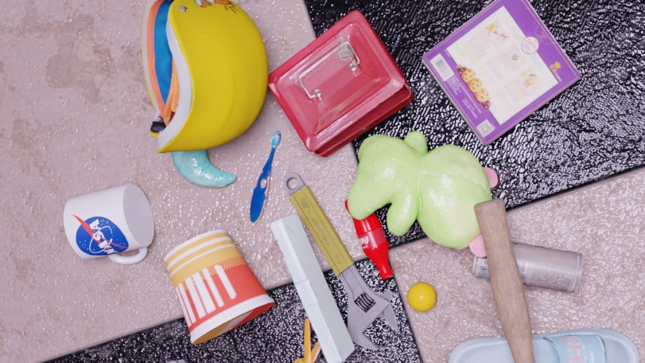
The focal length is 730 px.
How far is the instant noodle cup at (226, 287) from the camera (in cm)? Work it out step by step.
Edges: (191, 238), (236, 327)
Actual span ≈ 13.7 cm
Span in pixels = √((236 − 191)² + (327 − 238)²) = 100 px
Depth = focal length × actual span / span in pixels = 730 × 13.7 / 100 = 100.0 cm
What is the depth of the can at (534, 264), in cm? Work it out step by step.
Edges: (473, 259), (581, 277)
Actual span ≈ 14.3 cm
Span in pixels = √((581 − 473)² + (277 − 259)²) = 109 px
Depth = focal length × actual span / span in pixels = 730 × 14.3 / 109 = 95.8 cm
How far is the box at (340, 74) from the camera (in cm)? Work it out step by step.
Edges: (288, 117), (389, 52)
Actual span ≈ 15.9 cm
Span in pixels = √((389 − 288)² + (117 − 52)²) = 120 px
Depth = focal length × actual span / span in pixels = 730 × 15.9 / 120 = 96.7 cm
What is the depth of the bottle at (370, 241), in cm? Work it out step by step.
Edges: (364, 218), (388, 279)
Actual span ≈ 8.9 cm
Span in pixels = √((388 − 364)² + (279 − 218)²) = 66 px
Depth = focal length × actual span / span in pixels = 730 × 8.9 / 66 = 98.4 cm
